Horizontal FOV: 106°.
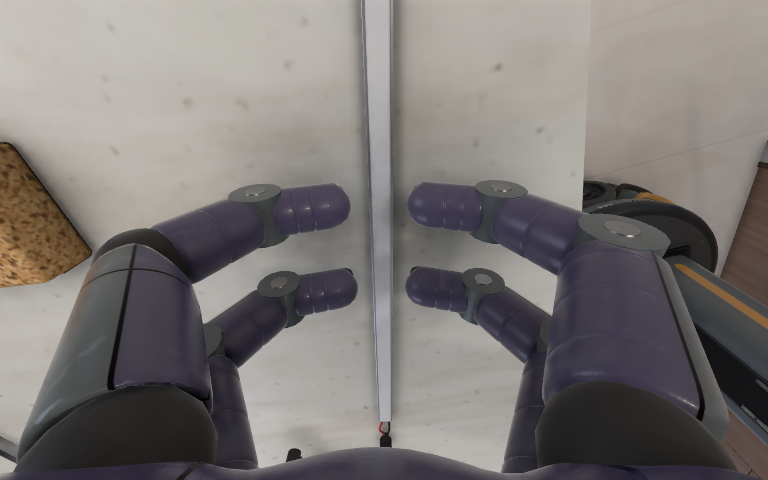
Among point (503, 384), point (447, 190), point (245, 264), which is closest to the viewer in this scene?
point (447, 190)

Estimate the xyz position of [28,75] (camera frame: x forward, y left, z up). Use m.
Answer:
(0.122, 0.149, 0.069)

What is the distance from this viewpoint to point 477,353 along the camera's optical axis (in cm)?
21.4

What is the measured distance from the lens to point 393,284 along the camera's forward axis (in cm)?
18.1

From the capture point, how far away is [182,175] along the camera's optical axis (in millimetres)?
145

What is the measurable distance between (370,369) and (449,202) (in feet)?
0.532

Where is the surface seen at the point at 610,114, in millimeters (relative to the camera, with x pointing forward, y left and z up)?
(879, -681, 378)

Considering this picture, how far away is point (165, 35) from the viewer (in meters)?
0.116

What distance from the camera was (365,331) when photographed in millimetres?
201

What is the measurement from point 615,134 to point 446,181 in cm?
106.8

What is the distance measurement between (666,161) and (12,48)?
137.0cm

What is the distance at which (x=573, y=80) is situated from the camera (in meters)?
0.125

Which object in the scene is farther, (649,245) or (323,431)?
(323,431)

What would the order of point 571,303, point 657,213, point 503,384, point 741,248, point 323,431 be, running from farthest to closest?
point 741,248 → point 657,213 → point 323,431 → point 503,384 → point 571,303

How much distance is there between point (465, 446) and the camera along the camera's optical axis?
0.283 metres

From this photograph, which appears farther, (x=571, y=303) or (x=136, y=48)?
(x=136, y=48)

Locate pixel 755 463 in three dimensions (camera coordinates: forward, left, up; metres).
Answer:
(1.260, -1.603, -0.965)

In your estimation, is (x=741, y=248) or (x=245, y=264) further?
(x=741, y=248)

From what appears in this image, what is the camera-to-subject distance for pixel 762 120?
892mm

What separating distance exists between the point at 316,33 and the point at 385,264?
11.0cm

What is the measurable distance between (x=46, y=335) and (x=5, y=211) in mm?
123

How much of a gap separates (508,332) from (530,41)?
11.7cm

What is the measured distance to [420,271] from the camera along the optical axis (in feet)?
0.462
